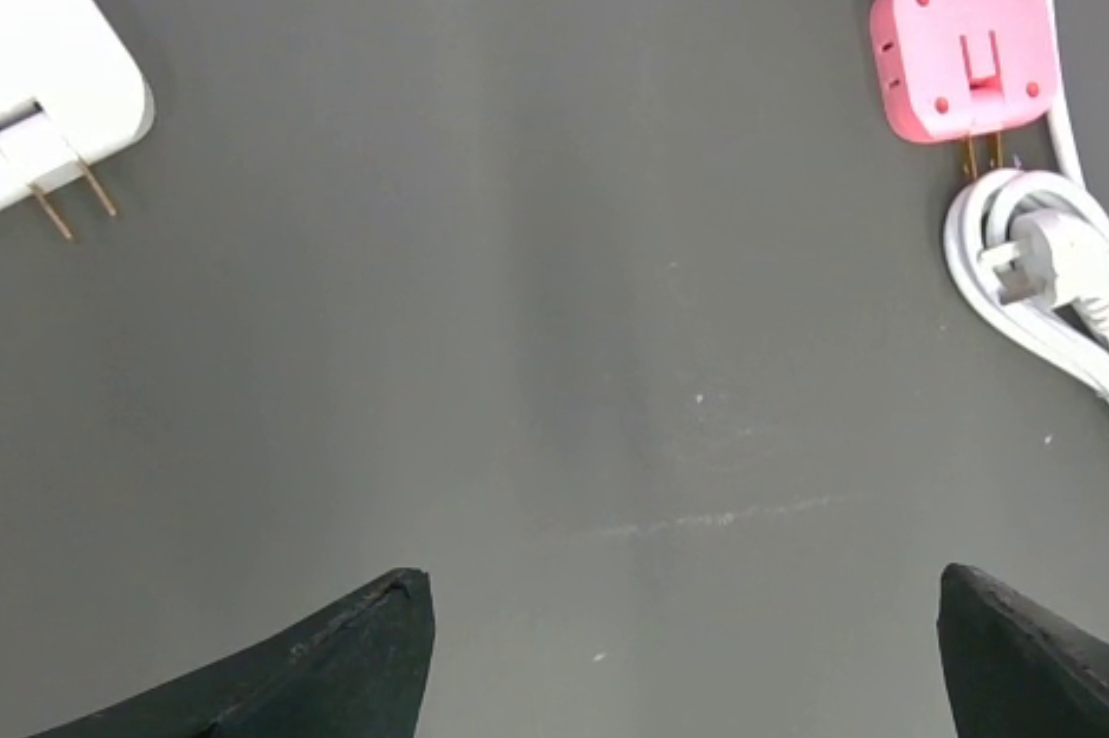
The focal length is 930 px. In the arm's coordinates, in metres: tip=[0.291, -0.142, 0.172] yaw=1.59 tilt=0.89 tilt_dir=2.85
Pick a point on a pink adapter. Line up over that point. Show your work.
Pink adapter: pixel (961, 31)
Going straight down, the gripper lands at: (516, 514)
Offset right in the image ~ 0.150 m
Offset up in the image ~ 0.163 m
Image right, in the arm's axes = (cos(yaw), sin(yaw)) = (cos(1.59), sin(1.59)) = (-0.019, 1.000)
Image up, in the arm's axes = (-sin(yaw), cos(yaw)) = (-1.000, -0.019)
Move = offset right * image right + offset up * image up = 0.150 * (-0.019, 1.000) + 0.163 * (-1.000, -0.019) = (-0.166, 0.147) m
Target = tip + move = (0.291, -0.142) + (-0.166, 0.147) = (0.125, 0.005) m
Length of the move = sqrt((-0.166)**2 + 0.147**2) = 0.222 m
Lined up before moving (within 0.02 m)? 0.222 >= 0.02, so no
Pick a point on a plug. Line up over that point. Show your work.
Plug: pixel (27, 91)
Going straight down, the gripper lands at: (516, 514)
Offset right in the image ~ -0.127 m
Offset up in the image ~ 0.113 m
Image right, in the arm's axes = (cos(yaw), sin(yaw)) = (cos(1.59), sin(1.59)) = (-0.019, 1.000)
Image up, in the arm's axes = (-sin(yaw), cos(yaw)) = (-1.000, -0.019)
Move = offset right * image right + offset up * image up = -0.127 * (-0.019, 1.000) + 0.113 * (-1.000, -0.019) = (-0.111, -0.129) m
Target = tip + move = (0.291, -0.142) + (-0.111, -0.129) = (0.180, -0.271) m
Length of the move = sqrt((-0.111)**2 + (-0.129)**2) = 0.170 m
Lined up before moving (within 0.02 m)? 0.170 >= 0.02, so no
